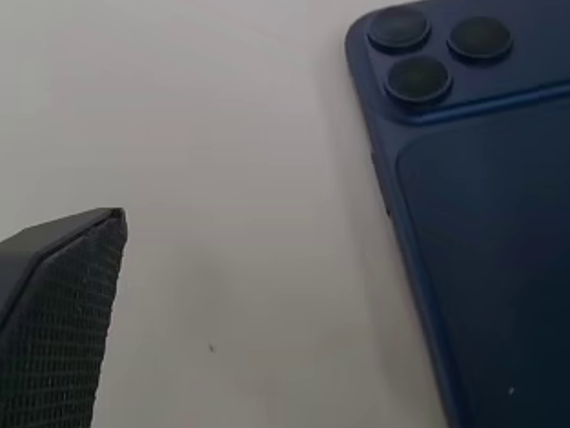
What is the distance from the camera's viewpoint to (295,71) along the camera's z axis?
0.632 ft

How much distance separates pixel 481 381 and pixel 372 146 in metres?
0.062

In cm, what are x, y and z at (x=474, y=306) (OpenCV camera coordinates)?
(3.5, 1.7, 13.3)

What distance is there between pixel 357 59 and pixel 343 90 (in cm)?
1.0

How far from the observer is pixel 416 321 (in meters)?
0.142

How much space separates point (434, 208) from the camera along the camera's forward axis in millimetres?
148

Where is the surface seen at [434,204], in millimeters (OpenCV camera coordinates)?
(31, -2, 148)

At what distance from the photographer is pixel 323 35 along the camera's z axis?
0.656 ft

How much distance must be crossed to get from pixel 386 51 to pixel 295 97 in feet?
0.088

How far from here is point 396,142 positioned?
0.161 metres

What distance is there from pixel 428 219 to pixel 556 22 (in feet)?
0.218

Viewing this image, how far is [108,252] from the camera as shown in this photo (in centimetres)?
9.9

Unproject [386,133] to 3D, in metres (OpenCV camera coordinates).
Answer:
(0.023, -0.018, 0.163)

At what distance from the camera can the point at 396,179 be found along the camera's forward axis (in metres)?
0.155

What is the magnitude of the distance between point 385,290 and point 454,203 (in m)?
0.023

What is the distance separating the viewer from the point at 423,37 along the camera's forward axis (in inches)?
6.89

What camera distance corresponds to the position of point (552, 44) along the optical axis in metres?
0.168
